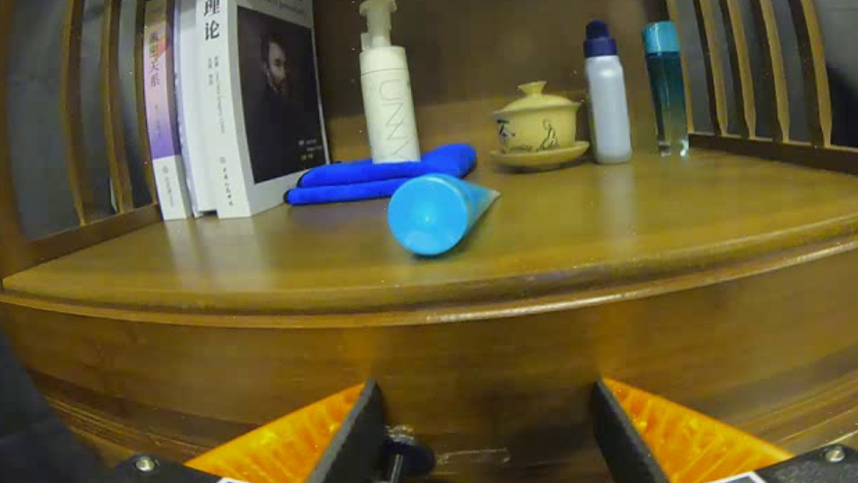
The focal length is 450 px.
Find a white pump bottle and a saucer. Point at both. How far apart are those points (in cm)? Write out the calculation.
White pump bottle: pixel (388, 97), depth ~ 37.5 cm
Saucer: pixel (522, 160), depth ~ 36.7 cm
Gap in the image plane ~ 13.0 cm
Depth gap = 37.5 - 36.7 = 0.8 cm
Distance = sqrt(gap in the image plane**2 + depth gap**2) = sqrt(13.0**2 + 0.8**2) = 13.0 cm
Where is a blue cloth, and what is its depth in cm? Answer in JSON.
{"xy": [343, 181], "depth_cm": 34.1}
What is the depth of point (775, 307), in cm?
13.5
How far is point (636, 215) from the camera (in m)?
0.197
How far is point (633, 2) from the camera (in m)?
0.443
